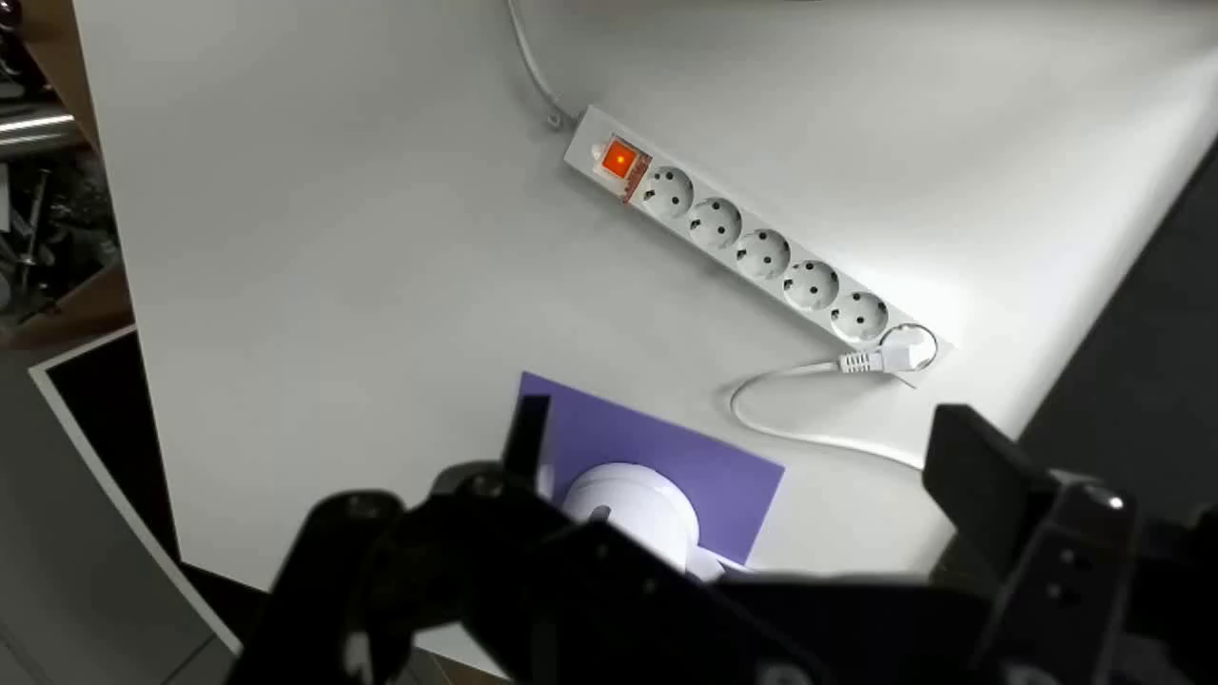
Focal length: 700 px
Order the long white power strip seen at (740, 236) and the kettle seen at (635, 505) by distance to the camera: which is closest? -> the long white power strip
How much does the long white power strip seen at (740, 236) measure along its longest side? -> about 0.278 meters
I'm curious how wide the long white power strip seen at (740, 236) is. -> about 0.044 meters
Give me the range from the camera to the purple sheet seen at (703, 465). -> about 0.650 meters
Give the depth of the white plug seen at (908, 348) relative to the camera. -> about 0.503 meters
